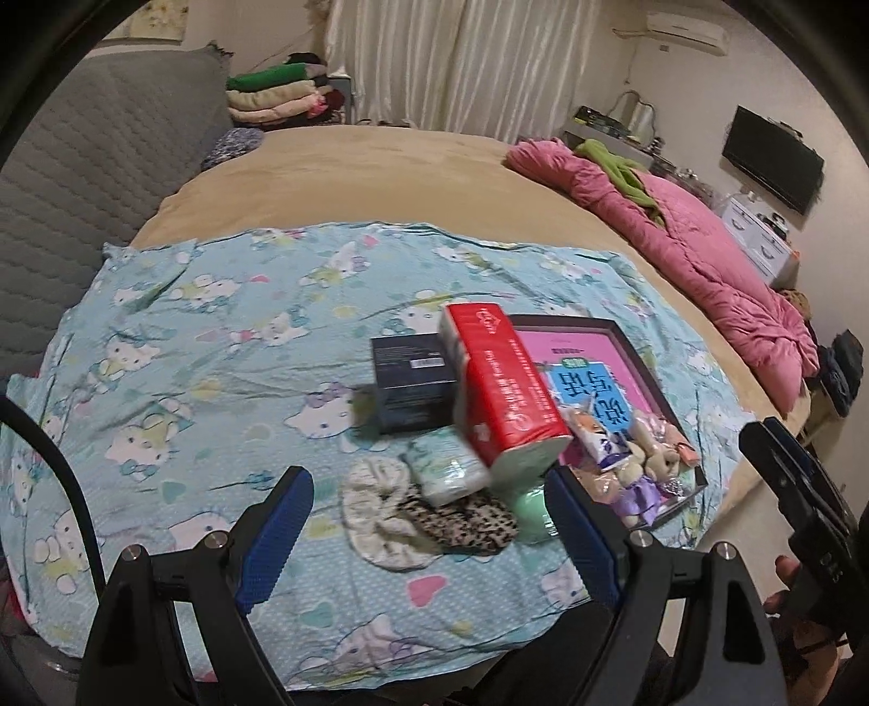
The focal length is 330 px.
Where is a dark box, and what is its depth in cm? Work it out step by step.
Pixel: (414, 376)
Endpoints: (376, 385), (456, 378)
Size in the image = √((456 - 376)² + (385 - 378)²) = 80 px
Physical size ≈ 7.6 cm
Depth = focal length × physical size / size in the image = 330 × 7.6 / 80 = 31.4 cm
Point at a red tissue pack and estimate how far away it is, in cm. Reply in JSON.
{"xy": [508, 415], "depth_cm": 27.3}
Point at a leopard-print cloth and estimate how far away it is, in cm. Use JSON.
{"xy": [475, 523], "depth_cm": 27.4}
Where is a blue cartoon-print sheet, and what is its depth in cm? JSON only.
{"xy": [206, 369], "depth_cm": 34.6}
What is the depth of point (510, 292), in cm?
54.5
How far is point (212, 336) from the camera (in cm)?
38.0
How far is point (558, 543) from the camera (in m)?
0.286
